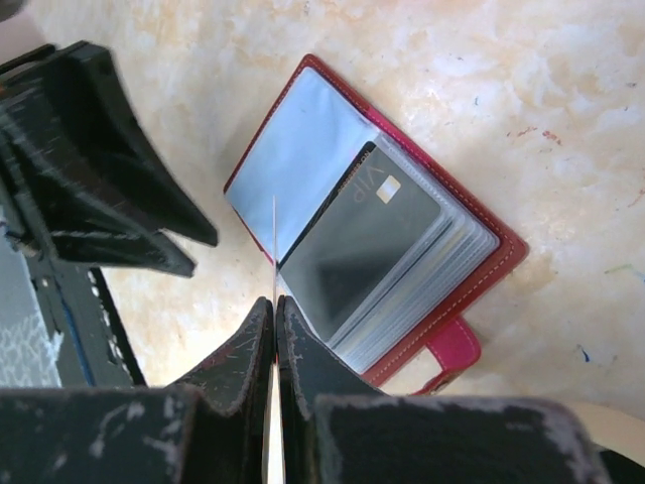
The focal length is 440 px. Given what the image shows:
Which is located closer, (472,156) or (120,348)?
(472,156)

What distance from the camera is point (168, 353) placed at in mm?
329

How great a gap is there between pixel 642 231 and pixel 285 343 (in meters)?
0.14

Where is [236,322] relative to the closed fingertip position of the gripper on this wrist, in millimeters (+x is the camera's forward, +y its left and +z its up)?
(136, 41, -31)

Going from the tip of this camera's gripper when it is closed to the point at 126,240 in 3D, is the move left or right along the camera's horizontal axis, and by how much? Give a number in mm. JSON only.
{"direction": "left", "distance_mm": 92}

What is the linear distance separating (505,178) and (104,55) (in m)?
0.20

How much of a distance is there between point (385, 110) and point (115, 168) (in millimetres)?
153

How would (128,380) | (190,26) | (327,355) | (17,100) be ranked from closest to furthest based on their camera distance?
(327,355) < (17,100) < (190,26) < (128,380)

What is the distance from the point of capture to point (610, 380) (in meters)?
0.17

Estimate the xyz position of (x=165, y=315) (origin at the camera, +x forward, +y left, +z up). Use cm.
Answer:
(33.2, 12.3, -5.7)

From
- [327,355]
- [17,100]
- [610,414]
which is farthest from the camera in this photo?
[17,100]

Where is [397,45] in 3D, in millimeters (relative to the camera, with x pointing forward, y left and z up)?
(219, -37, 97)

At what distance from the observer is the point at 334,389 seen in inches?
2.98

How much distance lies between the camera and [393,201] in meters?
0.20

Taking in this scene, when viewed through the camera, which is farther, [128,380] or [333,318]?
[128,380]

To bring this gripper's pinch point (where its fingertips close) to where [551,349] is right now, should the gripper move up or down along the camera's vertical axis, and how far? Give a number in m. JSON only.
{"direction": "down", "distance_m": 0.021}

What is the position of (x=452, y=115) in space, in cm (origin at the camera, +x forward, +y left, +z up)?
(20.2, -5.8, 5.7)

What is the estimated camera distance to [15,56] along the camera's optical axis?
196 millimetres

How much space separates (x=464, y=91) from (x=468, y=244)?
7.0cm

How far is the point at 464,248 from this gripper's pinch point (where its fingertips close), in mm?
82

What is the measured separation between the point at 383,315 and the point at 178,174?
206 millimetres

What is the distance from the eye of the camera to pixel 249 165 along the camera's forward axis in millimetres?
263

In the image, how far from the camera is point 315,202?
0.23 m

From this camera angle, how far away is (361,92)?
230 millimetres

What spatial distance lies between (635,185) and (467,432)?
0.550 feet

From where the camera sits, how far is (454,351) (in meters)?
0.20
